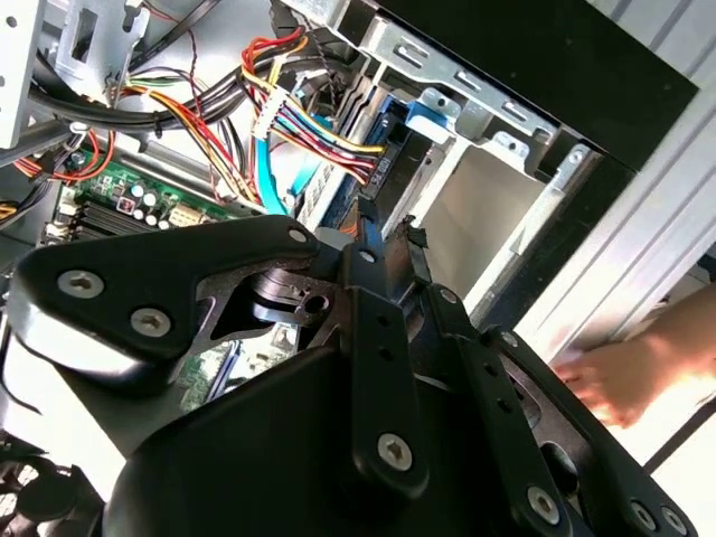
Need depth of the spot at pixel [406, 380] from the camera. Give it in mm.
79 mm
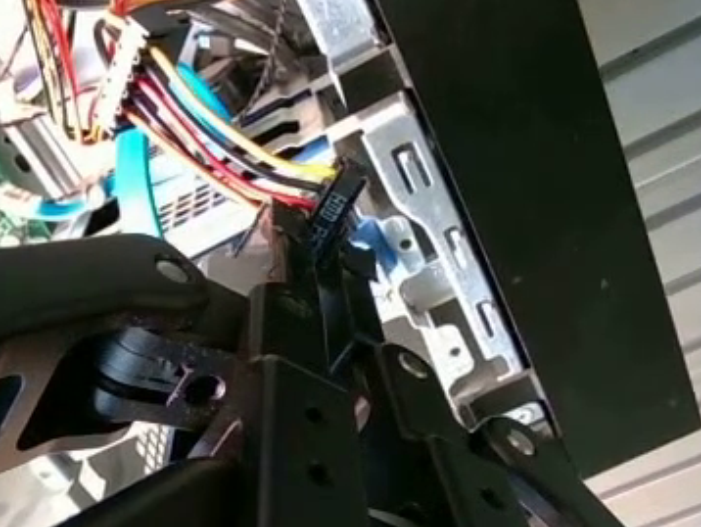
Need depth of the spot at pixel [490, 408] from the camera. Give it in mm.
211 mm
